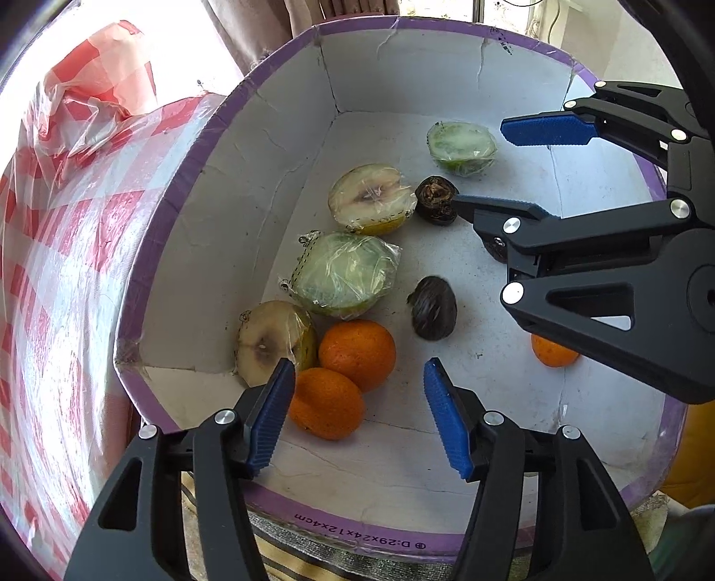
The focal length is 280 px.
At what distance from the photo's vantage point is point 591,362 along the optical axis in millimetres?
145

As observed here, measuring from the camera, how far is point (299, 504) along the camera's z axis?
0.068m

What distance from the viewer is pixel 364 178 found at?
191 mm

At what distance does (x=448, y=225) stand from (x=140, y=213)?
210 mm

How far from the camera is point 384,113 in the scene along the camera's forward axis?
0.248 meters

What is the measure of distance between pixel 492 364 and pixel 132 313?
0.686 ft

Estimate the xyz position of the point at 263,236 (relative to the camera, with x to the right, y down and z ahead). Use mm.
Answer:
(-73, -46, 197)

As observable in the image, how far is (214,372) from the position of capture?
158mm

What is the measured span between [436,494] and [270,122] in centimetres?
24.6

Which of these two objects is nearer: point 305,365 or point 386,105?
point 305,365

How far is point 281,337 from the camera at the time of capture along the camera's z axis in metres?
0.159

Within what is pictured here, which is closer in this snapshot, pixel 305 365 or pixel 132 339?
pixel 132 339

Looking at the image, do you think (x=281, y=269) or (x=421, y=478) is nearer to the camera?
(x=421, y=478)

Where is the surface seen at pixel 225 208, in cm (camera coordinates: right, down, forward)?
(-8.4, -5.5, 15.1)

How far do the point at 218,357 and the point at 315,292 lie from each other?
0.081m

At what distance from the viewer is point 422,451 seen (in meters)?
0.137

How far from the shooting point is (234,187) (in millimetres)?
155
